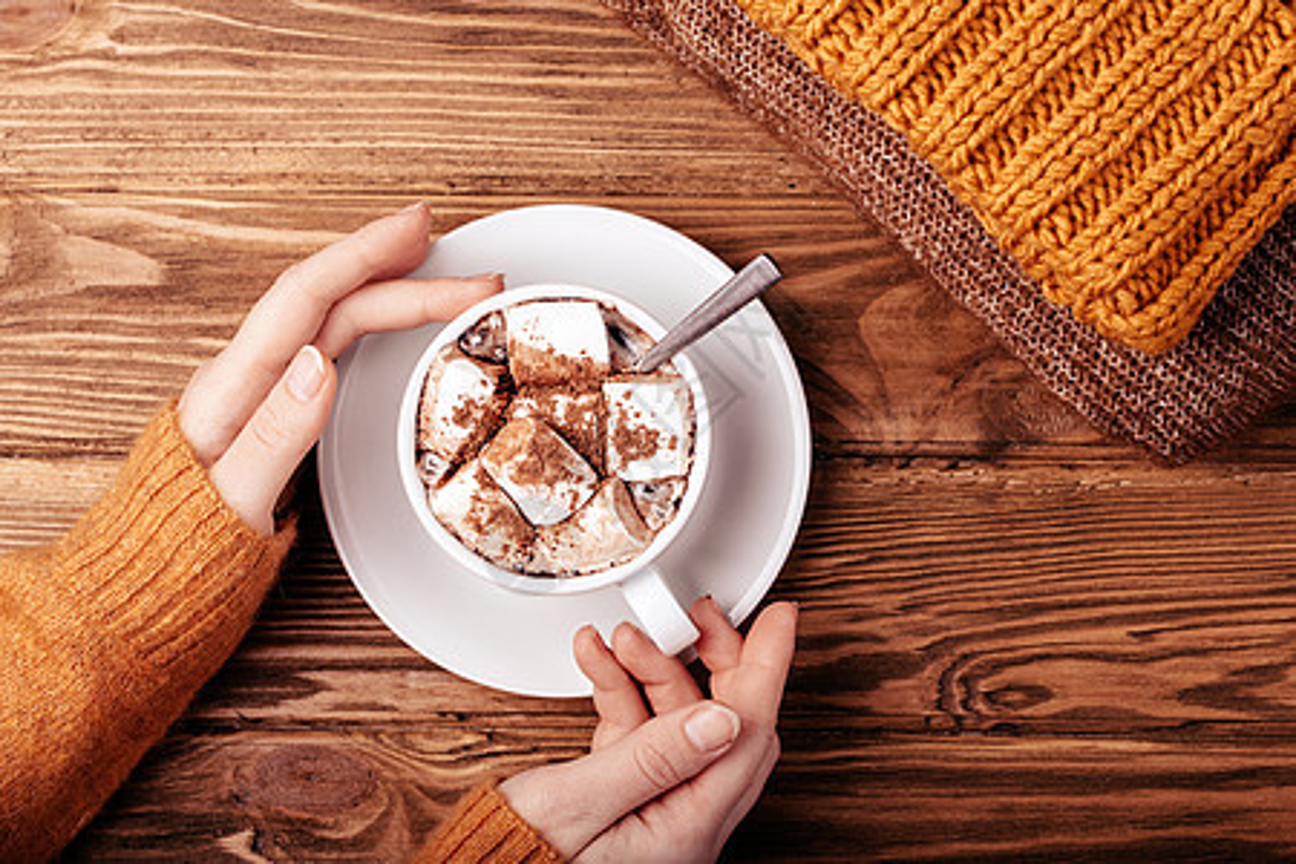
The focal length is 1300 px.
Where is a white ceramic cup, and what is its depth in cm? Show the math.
Location: (626, 574)
Edge pixels: (450, 324), (692, 643)
Size in pixels = √((692 − 450)² + (643 − 324)²) = 400 px
True size ≈ 12.0 cm
Depth = focal length × true size / size in pixels = 1300 × 12.0 / 400 = 39.0 cm
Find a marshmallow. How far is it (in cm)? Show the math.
Location: (540, 470)
Edge pixels: (496, 436), (580, 505)
Size in pixels = √((580 − 496)² + (505 − 436)²) = 109 px
True size ≈ 3.2 cm
Depth = focal length × true size / size in pixels = 1300 × 3.2 / 109 = 38.2 cm
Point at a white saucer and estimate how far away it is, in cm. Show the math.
Location: (689, 563)
Edge pixels: (361, 591), (770, 321)
Size in pixels = √((770 − 361)² + (591 − 321)²) = 490 px
True size ≈ 16.0 cm
Depth = focal length × true size / size in pixels = 1300 × 16.0 / 490 = 42.4 cm
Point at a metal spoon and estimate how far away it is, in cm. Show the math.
Location: (712, 312)
Edge pixels: (635, 370), (773, 263)
Size in pixels = √((773 − 635)² + (370 − 263)²) = 175 px
True size ≈ 5.3 cm
Depth = focal length × true size / size in pixels = 1300 × 5.3 / 175 = 39.4 cm
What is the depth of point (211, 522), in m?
0.417
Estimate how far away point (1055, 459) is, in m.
0.460
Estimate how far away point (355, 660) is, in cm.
45.7
